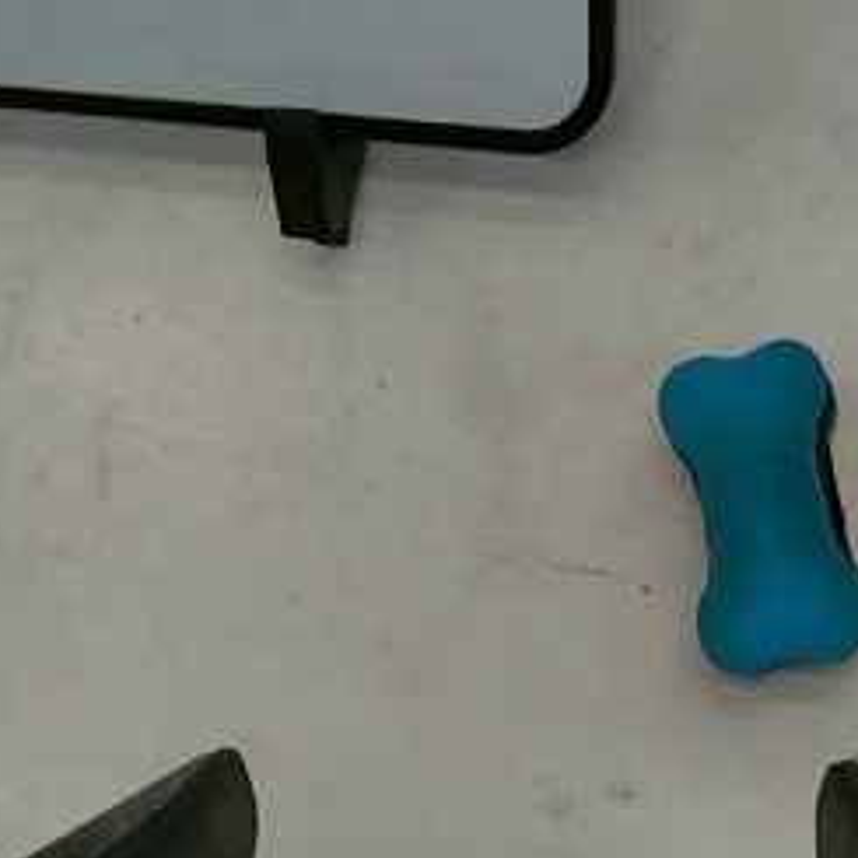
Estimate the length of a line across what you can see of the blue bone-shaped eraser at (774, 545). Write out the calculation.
Real size: about 6.8 cm
Opposite edges: (741, 358), (794, 658)
Size in pixels = sqrt((794 - 741)^2 + (658 - 358)^2) = 305 px
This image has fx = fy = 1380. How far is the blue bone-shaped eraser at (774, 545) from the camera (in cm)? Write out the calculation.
Distance = focal length * real size / size in pixels = 1380 * 6.8 / 305 = 30.8 cm
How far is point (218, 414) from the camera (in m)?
0.355
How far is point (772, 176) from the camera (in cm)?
32.7
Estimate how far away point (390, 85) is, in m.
0.314
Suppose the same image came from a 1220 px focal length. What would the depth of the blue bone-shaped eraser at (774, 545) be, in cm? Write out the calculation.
Distance = focal length * real size / size in pixels = 1220 * 6.8 / 305 = 27.2 cm
